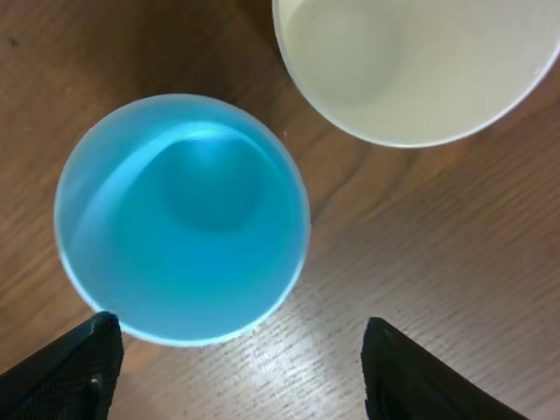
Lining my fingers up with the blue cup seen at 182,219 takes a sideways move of 28 mm left.
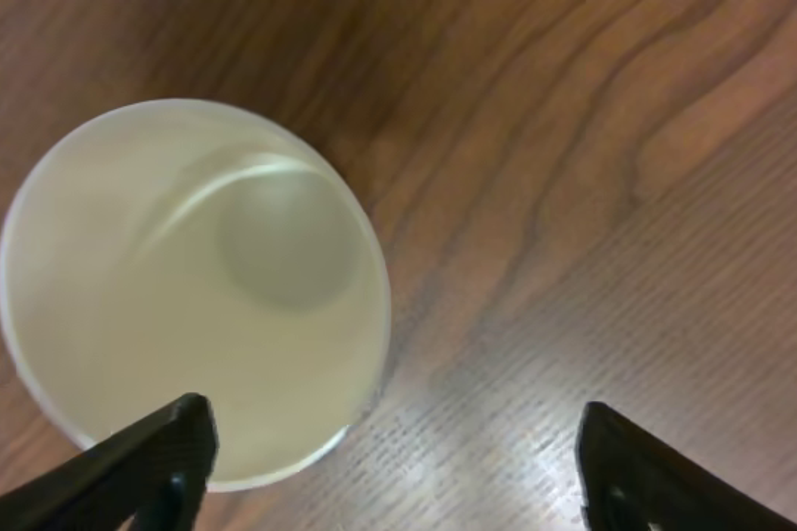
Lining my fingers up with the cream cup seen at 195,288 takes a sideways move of 70 mm left.
